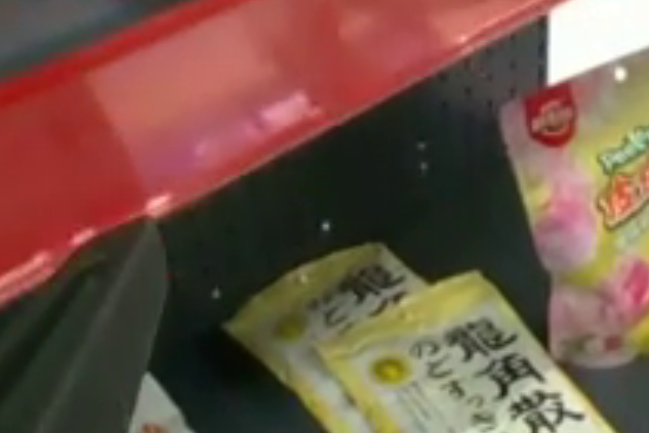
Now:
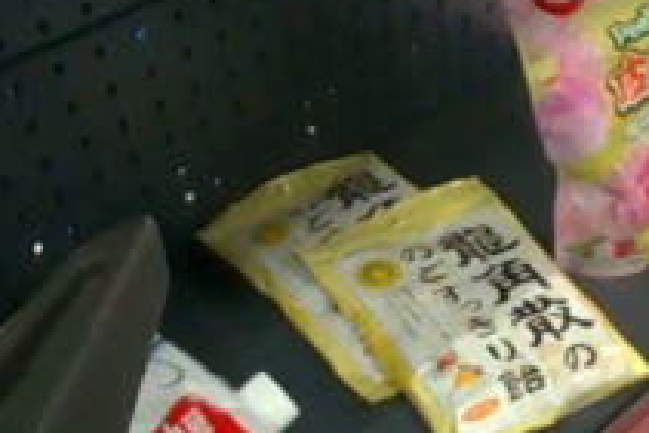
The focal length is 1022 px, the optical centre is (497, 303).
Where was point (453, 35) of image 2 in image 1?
[457, 132]
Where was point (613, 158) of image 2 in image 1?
[603, 268]
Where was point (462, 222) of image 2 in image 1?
[465, 317]
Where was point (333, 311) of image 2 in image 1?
[349, 404]
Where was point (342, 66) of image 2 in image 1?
[355, 167]
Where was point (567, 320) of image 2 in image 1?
[561, 414]
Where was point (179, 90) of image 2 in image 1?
[208, 200]
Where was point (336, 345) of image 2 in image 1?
out of view
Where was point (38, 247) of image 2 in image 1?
hidden
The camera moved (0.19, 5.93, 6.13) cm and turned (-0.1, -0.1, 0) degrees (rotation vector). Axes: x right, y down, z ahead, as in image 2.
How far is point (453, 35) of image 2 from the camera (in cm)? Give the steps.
In image 1: (457, 132)
Lens distortion: small
Corrected for the turn = (457, 132) rotated by (0.1, 0.1, 0) degrees = (459, 130)
Shift in y = 130 - 35 = 95 px
Pixels from centre = 130 - 303 = -173 px
Depth = (focal length × move down - pixels from centre × move ahead) / shift = (1022 × 5.93 - (-173) × 6.13) / 95 = (6060.46 - (-1060.49)) / 95 = 7120.95 / 95 = 75.0 cm
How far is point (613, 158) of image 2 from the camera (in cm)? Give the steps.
In image 1: (603, 268)
Lens distortion: small
Corrected for the turn = (603, 268) rotated by (0.1, 0.1, 0) degrees = (605, 266)
Shift in y = 266 - 158 = 108 px
Pixels from centre = 266 - 303 = -37 px
Depth = (focal length × move down - pixels from centre × move ahead) / shift = (1022 × 5.93 - (-37) × 6.13) / 108 = (6060.46 - (-226.81)) / 108 = 6287.27 / 108 = 58.2 cm
